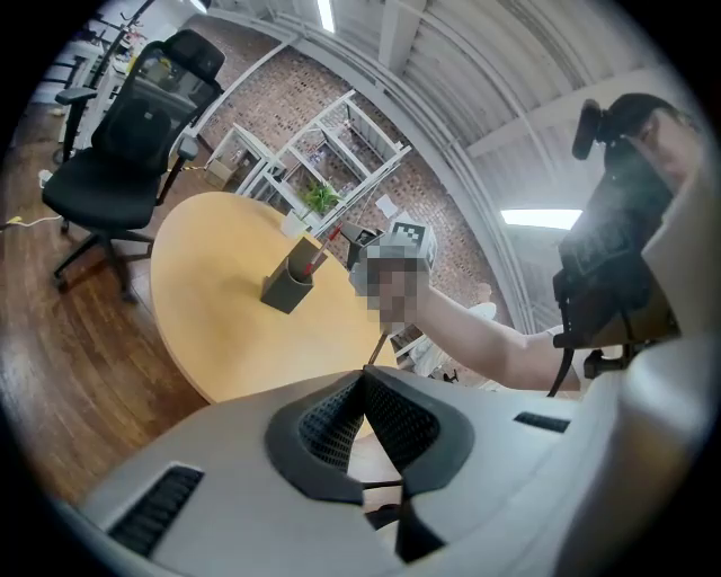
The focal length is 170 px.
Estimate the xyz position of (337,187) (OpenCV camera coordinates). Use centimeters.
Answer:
(-33.2, -139.5, 217.0)

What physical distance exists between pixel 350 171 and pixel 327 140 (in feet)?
1.756

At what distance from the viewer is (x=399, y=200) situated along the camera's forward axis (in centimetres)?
223.5

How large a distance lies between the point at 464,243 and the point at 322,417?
9.924ft

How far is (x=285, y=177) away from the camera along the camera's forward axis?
2053 mm

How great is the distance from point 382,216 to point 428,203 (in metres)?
0.717

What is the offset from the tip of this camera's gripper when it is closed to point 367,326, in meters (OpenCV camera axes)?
(0.022, 0.123, 0.648)

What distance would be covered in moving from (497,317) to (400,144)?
3.589 metres

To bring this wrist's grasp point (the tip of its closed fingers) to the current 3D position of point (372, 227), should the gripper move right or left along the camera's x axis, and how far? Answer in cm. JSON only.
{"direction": "right", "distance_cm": 15.2}

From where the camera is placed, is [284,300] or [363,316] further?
[363,316]

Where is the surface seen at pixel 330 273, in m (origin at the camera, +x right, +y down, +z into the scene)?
(-0.150, -0.069, 0.828)

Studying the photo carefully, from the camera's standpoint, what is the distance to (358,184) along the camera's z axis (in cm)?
216.1

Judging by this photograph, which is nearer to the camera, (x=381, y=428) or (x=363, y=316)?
(x=381, y=428)

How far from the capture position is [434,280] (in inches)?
105.44

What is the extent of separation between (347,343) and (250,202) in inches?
27.19

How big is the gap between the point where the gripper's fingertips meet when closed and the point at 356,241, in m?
0.242

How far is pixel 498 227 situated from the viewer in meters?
1.960

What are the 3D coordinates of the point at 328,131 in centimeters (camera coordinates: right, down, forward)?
(-34.8, -166.1, 141.8)

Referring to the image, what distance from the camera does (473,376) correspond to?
344.0 centimetres

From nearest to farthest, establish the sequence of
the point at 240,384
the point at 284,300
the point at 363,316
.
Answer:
the point at 240,384 → the point at 284,300 → the point at 363,316

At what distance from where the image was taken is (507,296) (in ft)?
8.897

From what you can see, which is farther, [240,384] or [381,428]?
[240,384]

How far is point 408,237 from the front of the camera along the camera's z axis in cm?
25.8

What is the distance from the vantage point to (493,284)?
2.732 m

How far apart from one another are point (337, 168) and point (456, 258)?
2275 millimetres

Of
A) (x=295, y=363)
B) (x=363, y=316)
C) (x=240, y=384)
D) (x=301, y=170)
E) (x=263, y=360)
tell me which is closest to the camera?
(x=240, y=384)

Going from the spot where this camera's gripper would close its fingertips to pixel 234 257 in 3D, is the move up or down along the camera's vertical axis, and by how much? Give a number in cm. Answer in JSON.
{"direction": "up", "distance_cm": 12.6}
